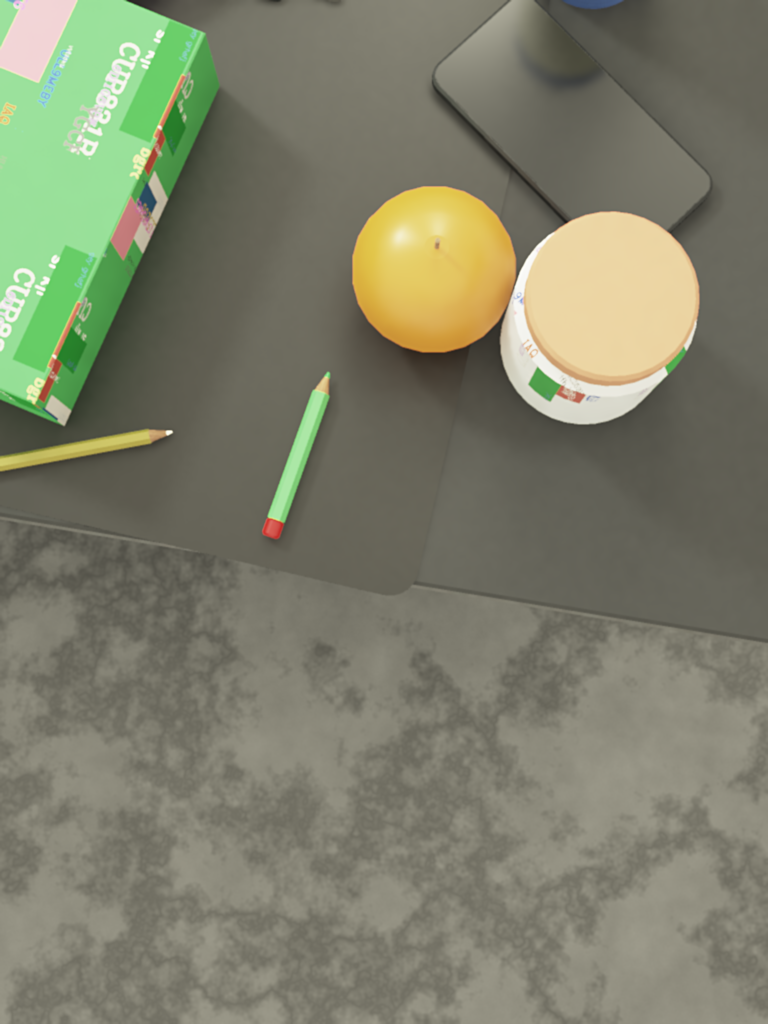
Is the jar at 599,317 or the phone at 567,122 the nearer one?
The jar

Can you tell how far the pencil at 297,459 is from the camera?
Approx. 679 millimeters

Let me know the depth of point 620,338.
Approx. 597 millimeters

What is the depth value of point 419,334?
Approx. 641 millimeters

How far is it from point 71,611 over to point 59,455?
Approx. 678 millimeters

